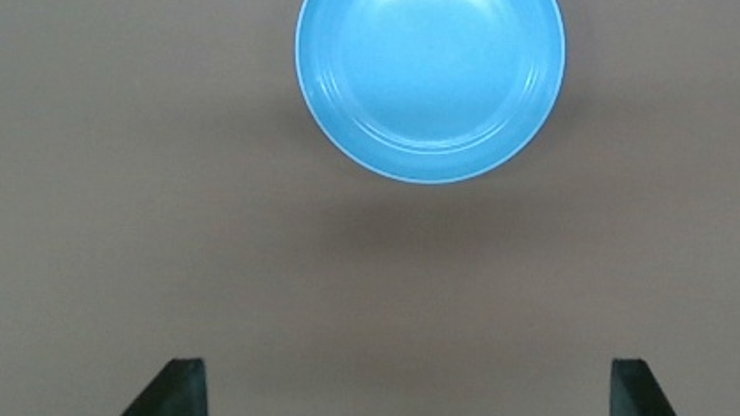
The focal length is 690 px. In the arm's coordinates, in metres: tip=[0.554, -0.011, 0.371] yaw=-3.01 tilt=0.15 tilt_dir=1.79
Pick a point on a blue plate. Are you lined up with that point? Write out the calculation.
Blue plate: at (431, 45)
Going straight down, the gripper lands at: (432, 81)
Offset right in the picture ~ 0.000 m
Offset up in the picture ~ 0.027 m
Picture right, in the arm's axes = (cos(yaw), sin(yaw)) = (cos(-3.01), sin(-3.01)) = (-0.991, -0.131)
Picture up, in the arm's axes = (-sin(yaw), cos(yaw)) = (0.131, -0.991)
Move = offset right * picture right + offset up * picture up = 0.000 * (-0.991, -0.131) + 0.027 * (0.131, -0.991) = (0.004, -0.027) m
Target = tip + move = (0.554, -0.011) + (0.004, -0.027) = (0.558, -0.038) m
Distance to move = sqrt(0.004**2 + (-0.027)**2) = 0.027 m
Lined up (within 0.02 m)? 0.027 >= 0.02, so no
